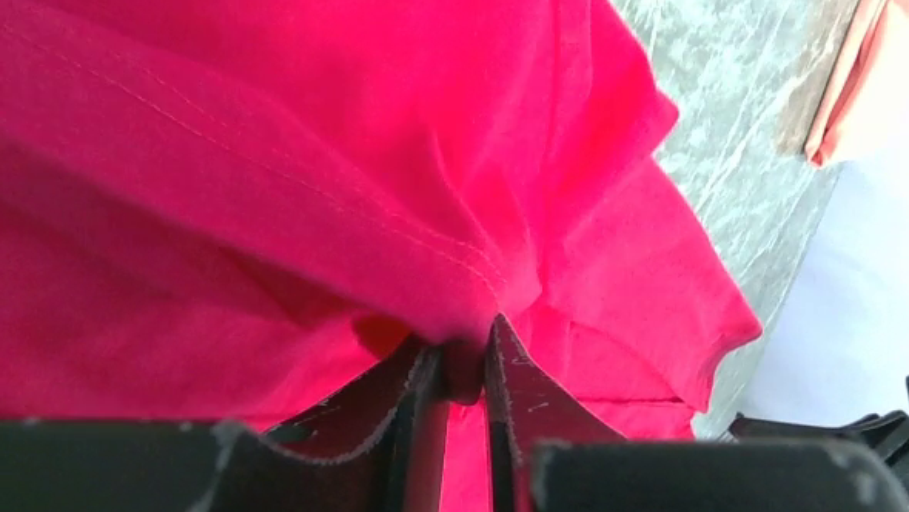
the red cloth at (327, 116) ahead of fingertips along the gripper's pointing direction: 4.5 centimetres.
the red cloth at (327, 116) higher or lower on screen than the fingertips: Higher.
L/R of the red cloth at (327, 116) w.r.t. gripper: Left.
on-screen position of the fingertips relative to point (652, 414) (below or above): Above.
